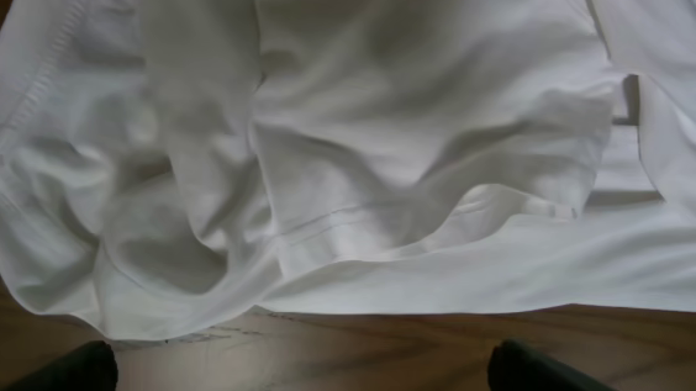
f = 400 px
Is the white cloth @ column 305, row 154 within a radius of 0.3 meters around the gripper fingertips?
yes

